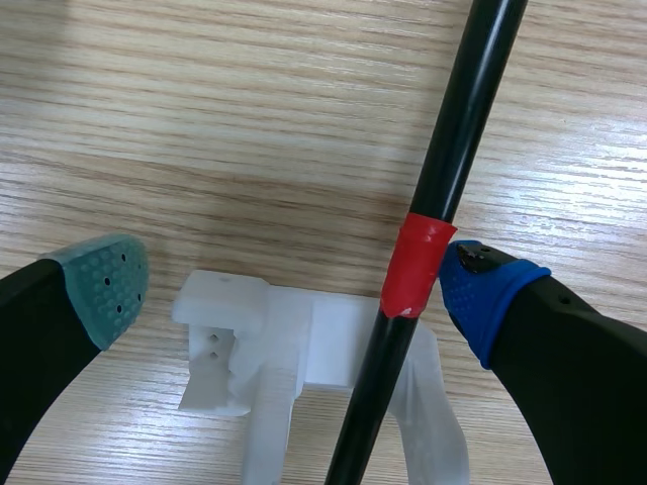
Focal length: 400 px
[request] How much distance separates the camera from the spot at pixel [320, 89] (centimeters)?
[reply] The camera is 11.9 centimeters from the spot at pixel [320, 89].
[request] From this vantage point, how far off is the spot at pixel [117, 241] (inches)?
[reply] About 4.1 inches from the camera.
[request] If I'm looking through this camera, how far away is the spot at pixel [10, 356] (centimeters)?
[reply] Close to 7.4 centimeters.
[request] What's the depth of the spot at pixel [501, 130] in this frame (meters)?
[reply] Maybe 0.125 meters.
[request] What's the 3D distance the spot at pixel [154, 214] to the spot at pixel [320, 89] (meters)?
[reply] Close to 0.071 meters.
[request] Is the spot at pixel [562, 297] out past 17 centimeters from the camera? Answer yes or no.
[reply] No.
